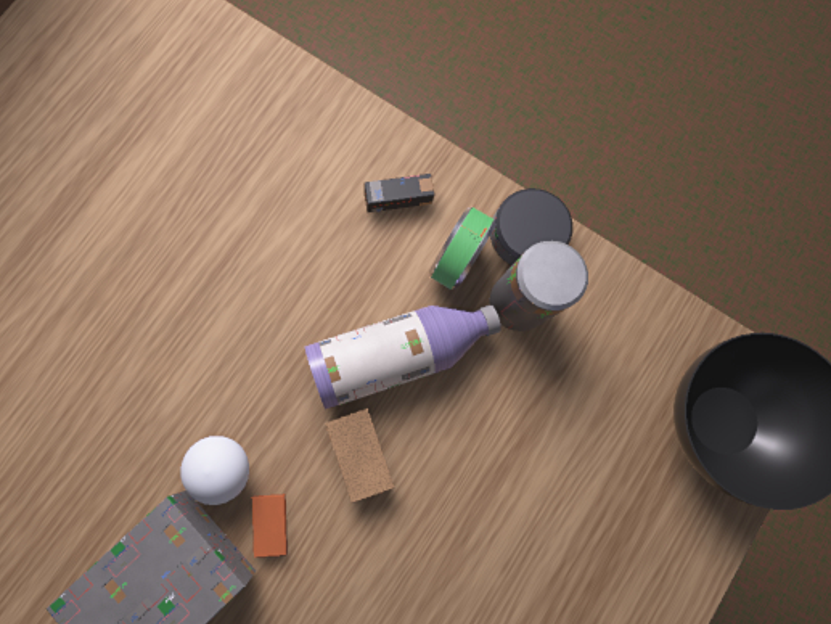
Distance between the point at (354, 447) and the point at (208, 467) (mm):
144
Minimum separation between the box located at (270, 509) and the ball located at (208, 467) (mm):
15
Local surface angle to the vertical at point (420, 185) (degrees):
90
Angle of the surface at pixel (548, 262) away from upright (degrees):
90
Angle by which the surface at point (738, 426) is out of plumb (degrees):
90
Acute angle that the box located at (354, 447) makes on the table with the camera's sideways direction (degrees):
70
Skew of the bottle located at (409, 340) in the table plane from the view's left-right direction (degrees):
19
